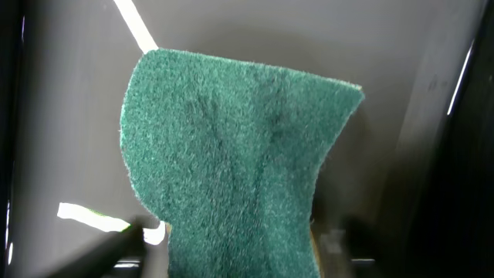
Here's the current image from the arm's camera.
[request] Where is the green sponge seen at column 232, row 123 relative to my fingertips, in my own frame, in metres? Positive means right and up and forward.
[reply] -0.003, 0.044, -0.003
